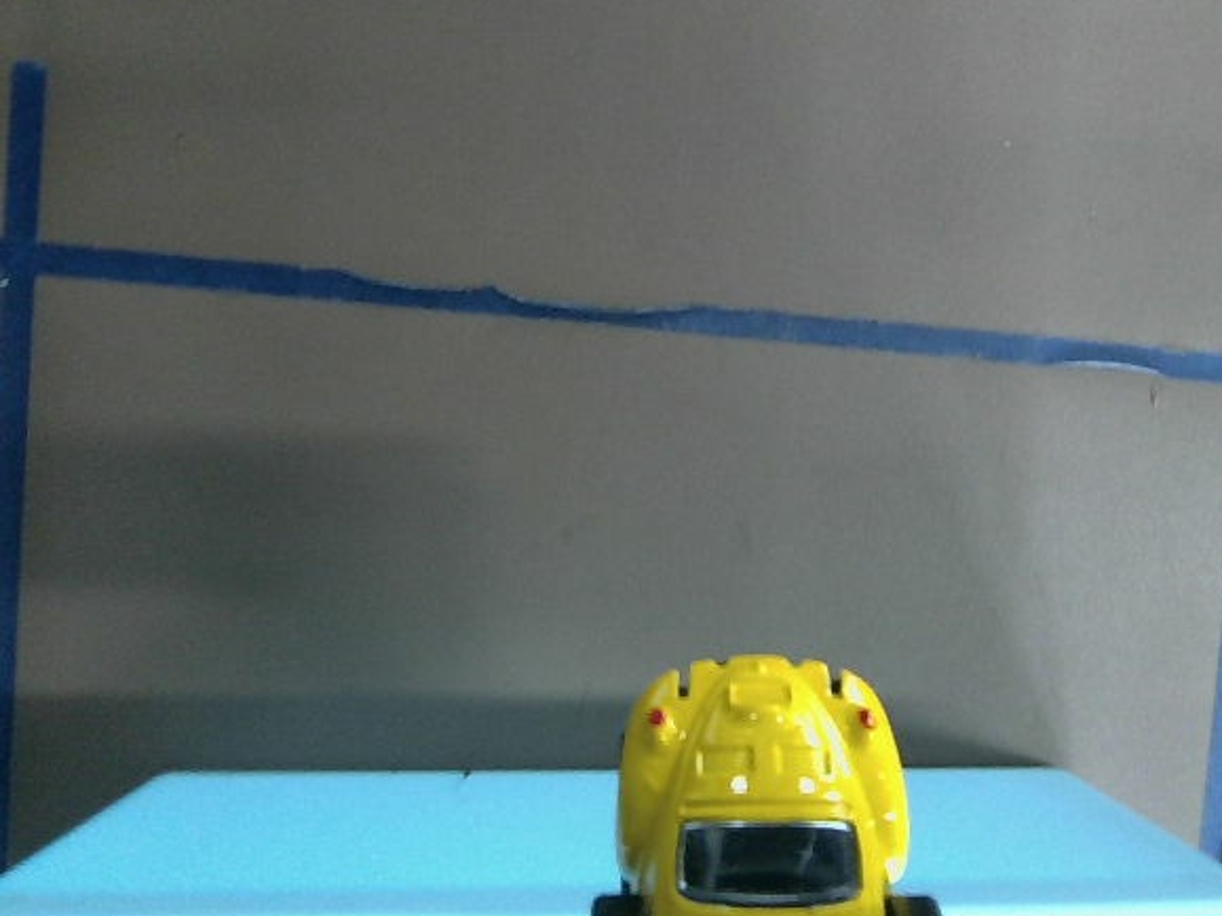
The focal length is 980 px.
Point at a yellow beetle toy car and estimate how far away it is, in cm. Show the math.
Location: (762, 781)
Endpoints: (619, 792), (904, 792)
Apparent size = 904 - 619 = 285 px
Actual size ~ 4.3 cm
Distance = focal length * actual size / apparent size = 980 * 4.3 / 285 = 14.8 cm
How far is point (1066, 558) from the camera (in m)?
0.324
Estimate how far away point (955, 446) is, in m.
0.319
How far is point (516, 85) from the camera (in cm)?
30.3
